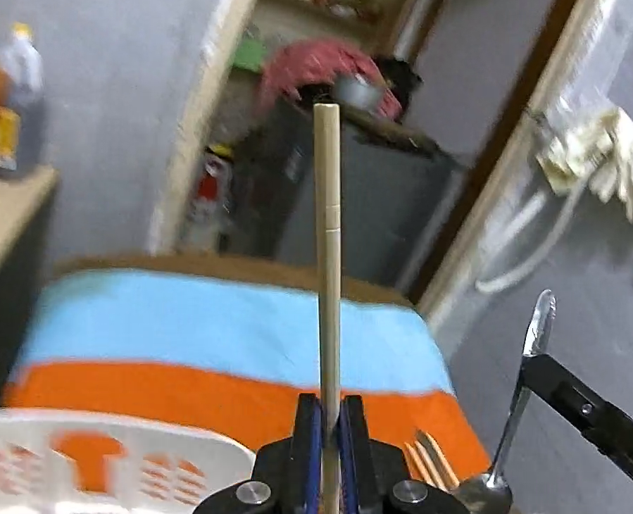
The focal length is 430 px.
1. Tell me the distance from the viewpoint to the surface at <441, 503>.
0.069 m
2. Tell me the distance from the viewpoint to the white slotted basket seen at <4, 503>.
0.194 m
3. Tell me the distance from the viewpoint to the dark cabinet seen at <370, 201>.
1.325 m
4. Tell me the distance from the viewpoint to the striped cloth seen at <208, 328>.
0.461 m
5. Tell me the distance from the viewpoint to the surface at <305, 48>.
1.717 m
